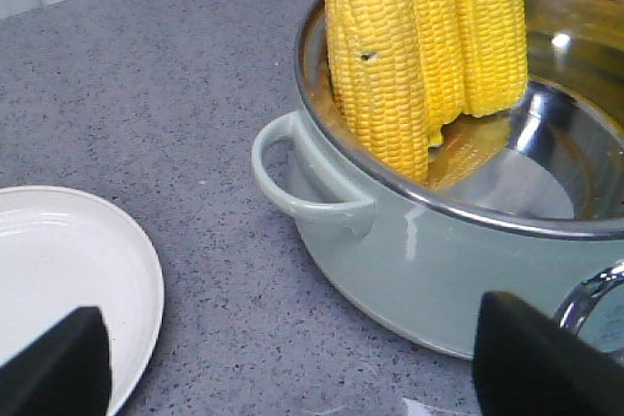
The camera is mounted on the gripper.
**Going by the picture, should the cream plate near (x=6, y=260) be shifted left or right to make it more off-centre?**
Left.

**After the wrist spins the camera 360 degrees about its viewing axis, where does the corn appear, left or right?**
Right.

